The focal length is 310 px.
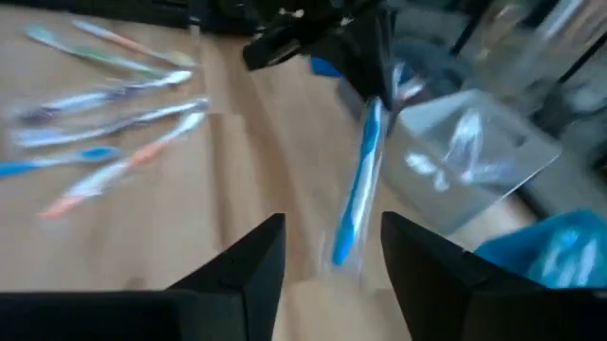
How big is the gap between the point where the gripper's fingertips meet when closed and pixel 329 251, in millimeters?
197

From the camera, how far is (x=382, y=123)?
22.1cm

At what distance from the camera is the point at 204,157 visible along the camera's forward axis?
333 mm

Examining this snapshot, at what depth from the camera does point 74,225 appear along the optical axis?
0.249 m

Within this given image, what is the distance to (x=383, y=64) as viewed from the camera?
223 mm

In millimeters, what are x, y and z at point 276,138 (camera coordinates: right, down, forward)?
(-41, -40, 384)

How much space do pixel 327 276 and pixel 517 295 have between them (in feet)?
0.804

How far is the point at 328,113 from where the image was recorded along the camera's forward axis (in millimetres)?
453

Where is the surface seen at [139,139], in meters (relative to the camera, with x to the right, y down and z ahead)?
(-0.181, -0.033, 0.327)

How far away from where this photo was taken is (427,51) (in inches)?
20.90

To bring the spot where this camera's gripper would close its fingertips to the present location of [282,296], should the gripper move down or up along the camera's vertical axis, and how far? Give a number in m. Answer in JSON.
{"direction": "down", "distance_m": 0.086}

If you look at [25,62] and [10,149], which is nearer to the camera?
[10,149]

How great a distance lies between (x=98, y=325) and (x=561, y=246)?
417 mm

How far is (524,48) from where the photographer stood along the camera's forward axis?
3.821 metres

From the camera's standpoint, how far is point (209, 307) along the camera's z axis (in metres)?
0.042

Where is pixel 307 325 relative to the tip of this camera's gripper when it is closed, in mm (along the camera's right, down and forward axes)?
(-12, 106, 137)

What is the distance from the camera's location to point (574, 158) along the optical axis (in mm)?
2307

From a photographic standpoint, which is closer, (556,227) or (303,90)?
(556,227)

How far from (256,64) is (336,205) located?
0.167m

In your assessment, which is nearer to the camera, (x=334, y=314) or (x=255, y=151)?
(x=334, y=314)

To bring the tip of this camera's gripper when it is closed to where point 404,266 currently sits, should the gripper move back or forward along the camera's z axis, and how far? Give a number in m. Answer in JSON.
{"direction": "back", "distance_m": 0.024}

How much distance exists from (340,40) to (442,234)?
0.245m

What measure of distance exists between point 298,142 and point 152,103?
0.598 feet

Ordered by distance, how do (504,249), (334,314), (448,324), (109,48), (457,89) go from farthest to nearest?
(457,89) → (109,48) → (504,249) → (334,314) → (448,324)

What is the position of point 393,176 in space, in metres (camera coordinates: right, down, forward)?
(0.101, 0.007, 0.371)

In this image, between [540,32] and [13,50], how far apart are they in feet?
16.705

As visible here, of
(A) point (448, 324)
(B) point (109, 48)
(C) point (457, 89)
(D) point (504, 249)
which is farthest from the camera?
(C) point (457, 89)
